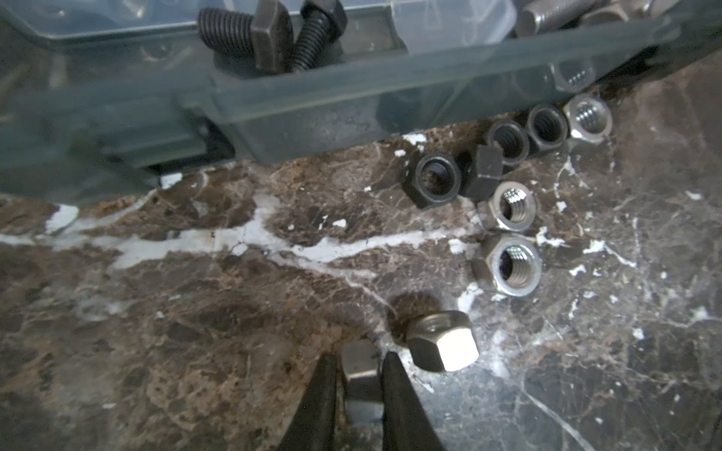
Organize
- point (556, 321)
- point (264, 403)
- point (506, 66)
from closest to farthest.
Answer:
point (506, 66), point (264, 403), point (556, 321)

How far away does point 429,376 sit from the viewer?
0.351ft

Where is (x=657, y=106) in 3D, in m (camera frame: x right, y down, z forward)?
(0.171, -0.063, 0.144)

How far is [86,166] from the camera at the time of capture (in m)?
0.068

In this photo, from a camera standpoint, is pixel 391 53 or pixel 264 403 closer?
pixel 264 403

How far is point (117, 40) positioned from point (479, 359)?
19.7 cm

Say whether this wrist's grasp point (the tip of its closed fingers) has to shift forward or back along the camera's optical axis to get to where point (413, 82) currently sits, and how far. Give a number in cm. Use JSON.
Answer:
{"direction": "back", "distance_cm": 2.4}

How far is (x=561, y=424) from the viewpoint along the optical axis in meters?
0.113

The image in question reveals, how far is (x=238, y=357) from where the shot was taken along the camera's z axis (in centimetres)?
9.8

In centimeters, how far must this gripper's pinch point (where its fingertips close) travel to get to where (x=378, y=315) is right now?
2.2

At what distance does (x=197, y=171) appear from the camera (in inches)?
4.09

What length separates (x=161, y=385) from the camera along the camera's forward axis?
93 millimetres

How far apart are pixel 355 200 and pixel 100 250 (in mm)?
99

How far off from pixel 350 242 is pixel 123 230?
0.290ft

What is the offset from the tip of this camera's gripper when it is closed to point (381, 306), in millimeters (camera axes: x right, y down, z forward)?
(10, -18, 14)

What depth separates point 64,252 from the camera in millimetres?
94

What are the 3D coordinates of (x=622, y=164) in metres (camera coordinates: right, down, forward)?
(0.142, -0.031, 0.136)

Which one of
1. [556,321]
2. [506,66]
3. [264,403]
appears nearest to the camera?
[506,66]

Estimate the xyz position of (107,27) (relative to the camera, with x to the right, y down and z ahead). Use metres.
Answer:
(-0.098, -0.072, 0.098)

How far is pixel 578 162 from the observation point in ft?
0.433

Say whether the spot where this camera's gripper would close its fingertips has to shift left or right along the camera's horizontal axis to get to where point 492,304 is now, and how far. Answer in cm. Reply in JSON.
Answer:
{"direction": "right", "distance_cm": 6.2}

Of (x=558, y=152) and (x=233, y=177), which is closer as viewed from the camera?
(x=233, y=177)

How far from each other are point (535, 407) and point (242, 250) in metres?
0.142

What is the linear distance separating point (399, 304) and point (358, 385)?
1.55 inches

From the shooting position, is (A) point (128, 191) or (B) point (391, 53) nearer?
(A) point (128, 191)

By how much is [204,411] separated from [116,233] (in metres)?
0.071

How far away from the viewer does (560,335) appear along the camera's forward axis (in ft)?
0.387
